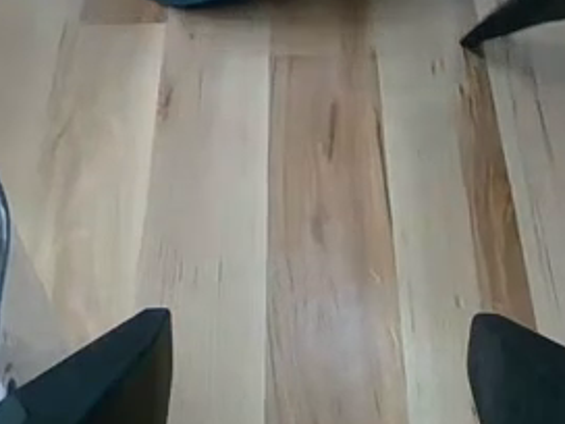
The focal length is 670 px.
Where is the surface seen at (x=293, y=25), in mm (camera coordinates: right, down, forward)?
(5, -79, 289)

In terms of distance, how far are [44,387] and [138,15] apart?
0.805ft

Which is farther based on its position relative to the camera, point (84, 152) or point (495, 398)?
point (84, 152)

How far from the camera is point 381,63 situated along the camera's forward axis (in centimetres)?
27.8

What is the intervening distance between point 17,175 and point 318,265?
0.118 m

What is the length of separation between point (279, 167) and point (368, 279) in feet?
0.181

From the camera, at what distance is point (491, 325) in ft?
0.335

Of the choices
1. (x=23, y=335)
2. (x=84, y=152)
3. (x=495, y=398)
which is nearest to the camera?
(x=495, y=398)

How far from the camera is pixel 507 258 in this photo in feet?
0.764

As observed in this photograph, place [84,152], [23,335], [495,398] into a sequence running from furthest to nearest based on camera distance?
1. [84,152]
2. [23,335]
3. [495,398]

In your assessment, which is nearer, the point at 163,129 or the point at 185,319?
the point at 185,319

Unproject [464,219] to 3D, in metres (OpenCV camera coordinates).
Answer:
(0.065, 0.003, 0.241)

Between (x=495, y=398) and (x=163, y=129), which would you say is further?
(x=163, y=129)

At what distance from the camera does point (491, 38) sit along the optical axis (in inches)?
10.58

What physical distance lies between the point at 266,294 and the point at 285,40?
11.5 centimetres

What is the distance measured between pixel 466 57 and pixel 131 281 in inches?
6.37

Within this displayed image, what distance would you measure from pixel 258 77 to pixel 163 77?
0.039m

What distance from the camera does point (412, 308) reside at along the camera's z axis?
0.733 feet

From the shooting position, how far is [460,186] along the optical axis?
248mm

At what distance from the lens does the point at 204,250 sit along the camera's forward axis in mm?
235

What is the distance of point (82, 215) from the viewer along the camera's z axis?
0.796 ft

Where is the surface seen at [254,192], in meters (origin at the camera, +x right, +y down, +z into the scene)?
(-0.010, -0.007, 0.247)

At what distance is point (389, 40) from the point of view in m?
0.284
